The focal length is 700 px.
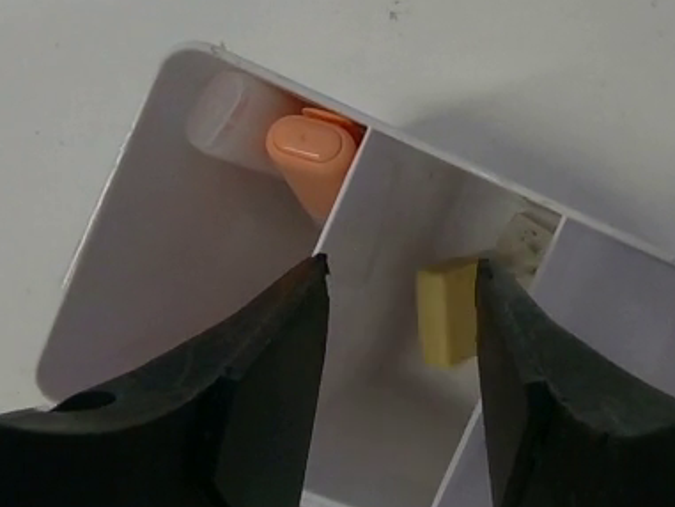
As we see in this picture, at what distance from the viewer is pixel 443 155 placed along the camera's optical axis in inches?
6.75

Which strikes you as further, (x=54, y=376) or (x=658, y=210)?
(x=658, y=210)

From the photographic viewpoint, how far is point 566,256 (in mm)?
177

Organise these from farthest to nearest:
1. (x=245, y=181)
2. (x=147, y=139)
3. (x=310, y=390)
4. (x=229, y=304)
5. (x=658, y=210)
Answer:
(x=658, y=210) > (x=229, y=304) > (x=245, y=181) > (x=147, y=139) > (x=310, y=390)

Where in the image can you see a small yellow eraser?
[447, 309]

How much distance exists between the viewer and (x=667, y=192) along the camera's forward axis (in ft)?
0.805

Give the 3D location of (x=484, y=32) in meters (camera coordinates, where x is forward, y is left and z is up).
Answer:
(0.271, -0.060, 0.090)

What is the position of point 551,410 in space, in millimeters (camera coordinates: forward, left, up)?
(73, -23, -16)

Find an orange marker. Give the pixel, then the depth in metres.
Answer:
(309, 148), 0.174 metres

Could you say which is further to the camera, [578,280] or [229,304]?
[229,304]

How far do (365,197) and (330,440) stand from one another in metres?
0.068

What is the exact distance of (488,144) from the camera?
271 mm

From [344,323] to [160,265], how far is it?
5.3cm

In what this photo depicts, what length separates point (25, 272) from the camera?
35.6cm

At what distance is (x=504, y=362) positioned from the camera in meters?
0.095

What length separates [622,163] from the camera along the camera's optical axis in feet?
0.824

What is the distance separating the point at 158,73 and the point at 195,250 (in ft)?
0.179

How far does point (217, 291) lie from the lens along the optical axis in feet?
0.713

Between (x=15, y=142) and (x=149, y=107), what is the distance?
0.728ft
